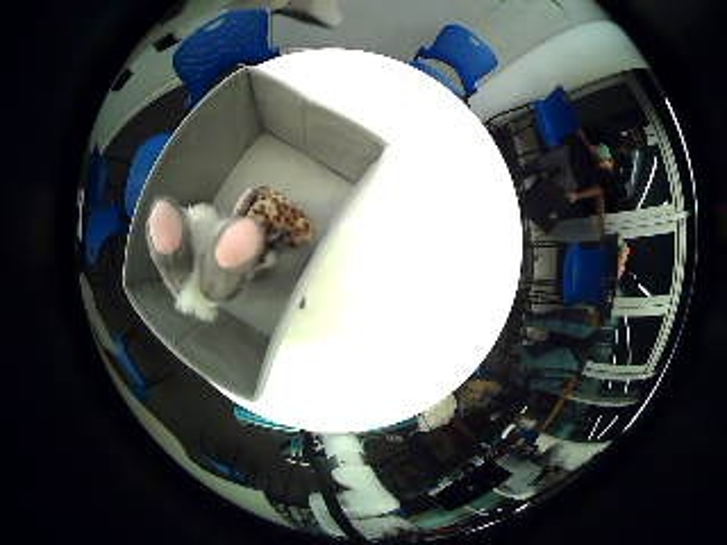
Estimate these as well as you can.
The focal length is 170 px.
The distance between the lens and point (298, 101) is 15.5 cm.
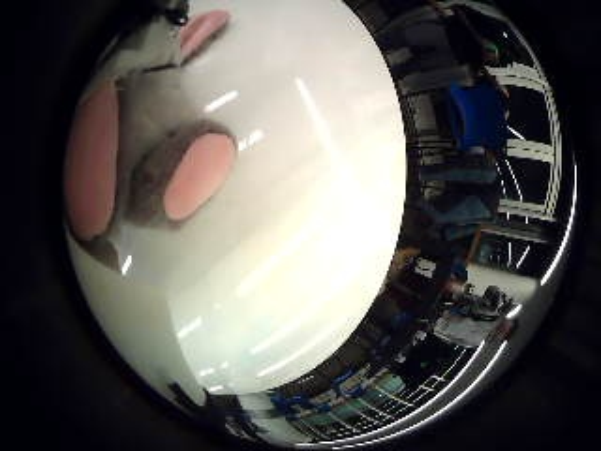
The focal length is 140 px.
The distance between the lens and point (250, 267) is 10.0 cm.
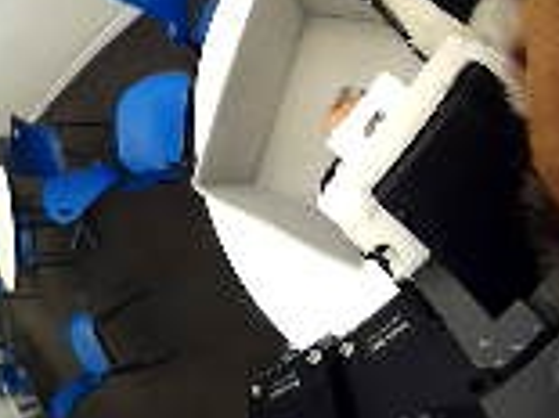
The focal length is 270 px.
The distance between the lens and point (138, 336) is 189.2 cm.
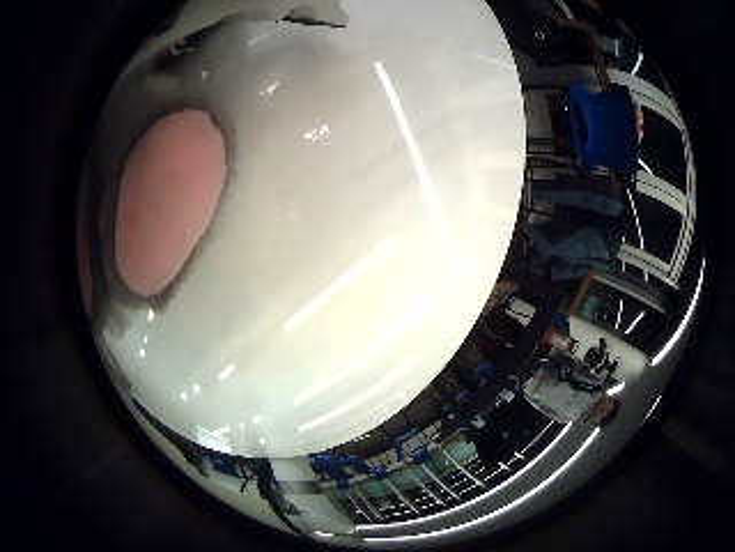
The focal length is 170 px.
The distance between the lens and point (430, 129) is 8.5 cm.
